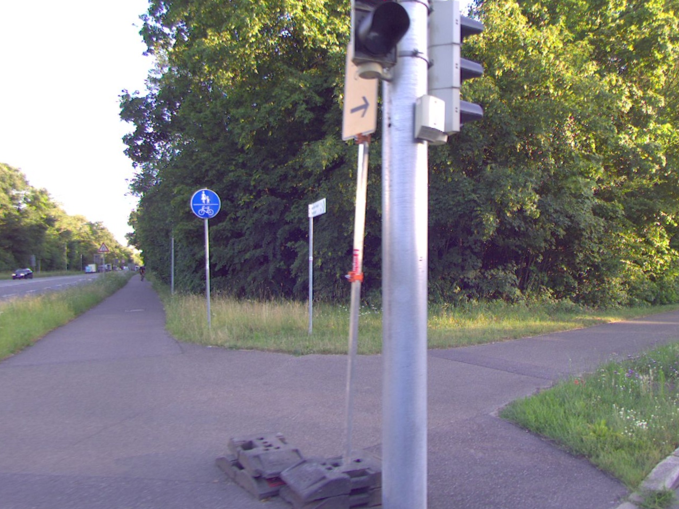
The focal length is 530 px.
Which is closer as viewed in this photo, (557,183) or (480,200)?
(480,200)

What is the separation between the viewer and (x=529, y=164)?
15428mm

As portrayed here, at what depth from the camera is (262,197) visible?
1805cm

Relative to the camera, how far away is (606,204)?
1744 centimetres

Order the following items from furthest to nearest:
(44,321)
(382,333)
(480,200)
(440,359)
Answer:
(480,200), (44,321), (382,333), (440,359)

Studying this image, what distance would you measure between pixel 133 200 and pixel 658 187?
2945 cm

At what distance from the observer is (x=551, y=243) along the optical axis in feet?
54.5

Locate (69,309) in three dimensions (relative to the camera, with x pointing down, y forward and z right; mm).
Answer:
(1552, 15442, -7903)

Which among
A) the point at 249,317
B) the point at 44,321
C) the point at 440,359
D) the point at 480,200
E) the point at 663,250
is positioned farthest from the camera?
the point at 663,250

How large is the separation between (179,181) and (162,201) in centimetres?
114

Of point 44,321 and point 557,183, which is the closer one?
point 44,321

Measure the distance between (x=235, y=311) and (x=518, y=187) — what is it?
7.86 m

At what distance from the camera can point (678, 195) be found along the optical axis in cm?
1889

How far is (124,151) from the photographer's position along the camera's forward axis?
84.2ft

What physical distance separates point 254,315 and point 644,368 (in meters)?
7.28

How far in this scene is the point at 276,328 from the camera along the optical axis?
34.6ft

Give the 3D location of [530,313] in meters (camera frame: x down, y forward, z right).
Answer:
(1.49, 13.86, 5.00)

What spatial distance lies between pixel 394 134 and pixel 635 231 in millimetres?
20179

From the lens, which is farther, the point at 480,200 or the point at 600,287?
the point at 600,287

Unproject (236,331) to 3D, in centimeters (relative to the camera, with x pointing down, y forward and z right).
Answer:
(142, 1014, -199)

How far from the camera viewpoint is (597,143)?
70.3 ft

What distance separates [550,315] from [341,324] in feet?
22.2

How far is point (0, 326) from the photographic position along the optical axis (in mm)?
9887
